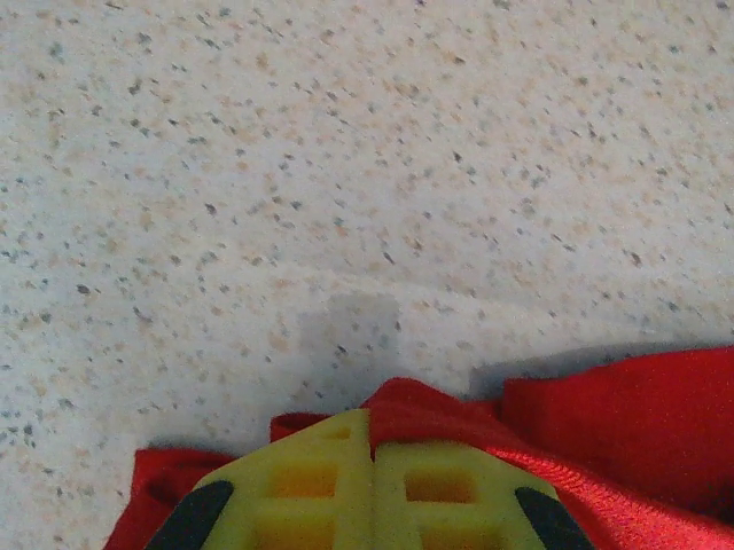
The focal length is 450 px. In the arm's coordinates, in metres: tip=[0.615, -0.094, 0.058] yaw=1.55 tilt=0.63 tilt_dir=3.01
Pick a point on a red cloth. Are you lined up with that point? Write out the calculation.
Red cloth: at (631, 438)
Spot straight below the gripper: (363, 410)
Offset right in the picture ~ 0.076 m
Offset up in the picture ~ -0.007 m
Picture right, in the arm's axes = (cos(yaw), sin(yaw)) = (cos(1.55), sin(1.55)) = (0.021, 1.000)
Picture up, in the arm's axes = (-sin(yaw), cos(yaw)) = (-1.000, 0.021)
Move = offset right * picture right + offset up * picture up = 0.076 * (0.021, 1.000) + (-0.007) * (-1.000, 0.021) = (0.009, 0.076) m
New position = tip + move = (0.615, -0.094) + (0.009, 0.076) = (0.624, -0.018) m
Length of the move = sqrt(0.009**2 + 0.076**2) = 0.077 m
Lined up (within 0.02 m)? 0.077 >= 0.02, so no
